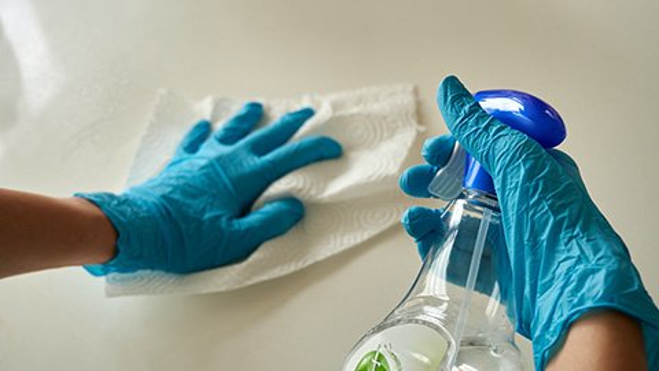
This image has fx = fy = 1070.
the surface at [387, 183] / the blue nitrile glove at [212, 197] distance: 13.3 cm.
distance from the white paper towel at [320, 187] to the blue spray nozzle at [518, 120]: 23.8 cm.
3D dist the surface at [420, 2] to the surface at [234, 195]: 24.6 cm.
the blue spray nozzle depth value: 61.7 cm.
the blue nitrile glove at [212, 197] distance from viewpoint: 81.3 cm.
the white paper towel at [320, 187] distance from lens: 82.2 cm.
